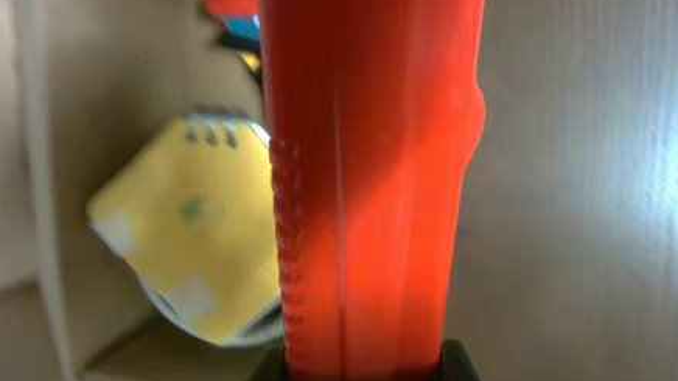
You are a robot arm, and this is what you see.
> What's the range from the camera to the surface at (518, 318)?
~274 millimeters.
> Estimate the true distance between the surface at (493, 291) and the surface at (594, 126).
~101 millimeters.
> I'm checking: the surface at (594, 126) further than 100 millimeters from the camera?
Yes.
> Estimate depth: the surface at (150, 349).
~254 millimeters.
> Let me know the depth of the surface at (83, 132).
~225 millimeters.
